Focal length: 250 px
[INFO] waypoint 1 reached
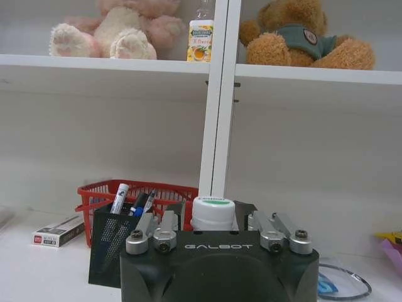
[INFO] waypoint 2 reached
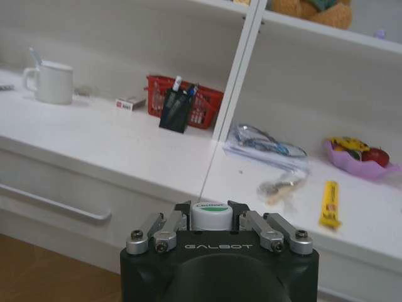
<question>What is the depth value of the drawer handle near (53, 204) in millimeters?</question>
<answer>approx. 400 mm</answer>
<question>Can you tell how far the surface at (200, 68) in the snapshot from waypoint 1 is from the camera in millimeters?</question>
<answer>approx. 373 mm</answer>
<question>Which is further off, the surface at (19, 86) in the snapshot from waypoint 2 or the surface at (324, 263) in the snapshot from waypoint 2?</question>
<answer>the surface at (19, 86) in the snapshot from waypoint 2</answer>
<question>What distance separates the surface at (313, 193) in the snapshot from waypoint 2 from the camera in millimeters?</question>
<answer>approx. 516 mm</answer>
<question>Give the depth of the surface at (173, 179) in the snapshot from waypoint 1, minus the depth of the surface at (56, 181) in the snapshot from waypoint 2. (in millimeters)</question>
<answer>210 mm</answer>
